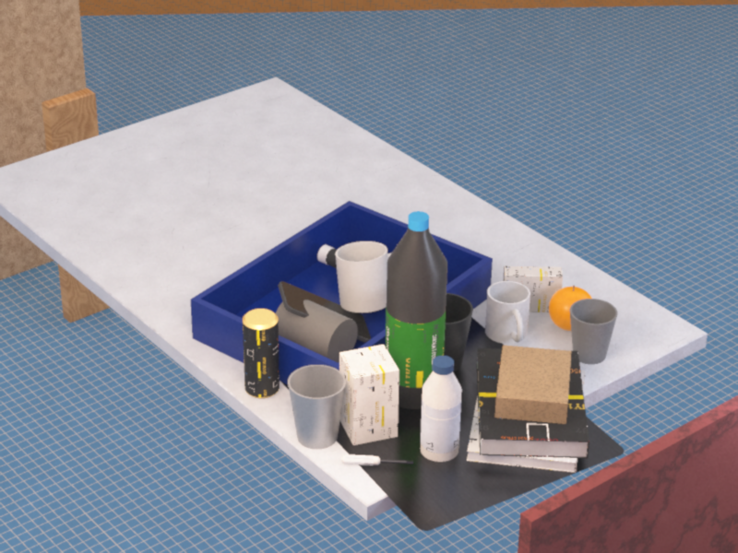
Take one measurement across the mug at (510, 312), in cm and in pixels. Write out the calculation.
Physical size: about 6.5 cm
Edge pixels: (486, 311), (527, 313)
Size in the image = sqrt((527 - 486)^2 + (313 - 311)^2) = 41 px
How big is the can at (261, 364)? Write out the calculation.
Physical size: about 13.9 cm
Edge pixels: (260, 309), (262, 397)
Size in the image = sqrt((262 - 260)^2 + (397 - 309)^2) = 88 px
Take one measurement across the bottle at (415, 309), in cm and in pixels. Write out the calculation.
Physical size: about 8.5 cm
Edge pixels: (387, 309), (445, 310)
Size in the image = sqrt((445 - 387)^2 + (310 - 309)^2) = 58 px
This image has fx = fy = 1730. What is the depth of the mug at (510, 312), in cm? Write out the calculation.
Depth = focal length * physical size / size in the image = 1730 * 6.5 / 41 = 274.3 cm
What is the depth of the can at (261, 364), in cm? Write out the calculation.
Depth = focal length * physical size / size in the image = 1730 * 13.9 / 88 = 273.3 cm
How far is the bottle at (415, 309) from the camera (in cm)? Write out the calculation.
Depth = focal length * physical size / size in the image = 1730 * 8.5 / 58 = 253.5 cm
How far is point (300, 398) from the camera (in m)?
2.461
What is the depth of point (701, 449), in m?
2.268
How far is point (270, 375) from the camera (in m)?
2.598
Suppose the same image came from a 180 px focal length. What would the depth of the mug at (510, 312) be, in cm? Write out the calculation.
Depth = focal length * physical size / size in the image = 180 * 6.5 / 41 = 28.5 cm
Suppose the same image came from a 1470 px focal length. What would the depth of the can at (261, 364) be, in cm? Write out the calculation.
Depth = focal length * physical size / size in the image = 1470 * 13.9 / 88 = 232.2 cm
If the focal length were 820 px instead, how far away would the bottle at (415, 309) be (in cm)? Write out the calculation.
Depth = focal length * physical size / size in the image = 820 * 8.5 / 58 = 120.2 cm
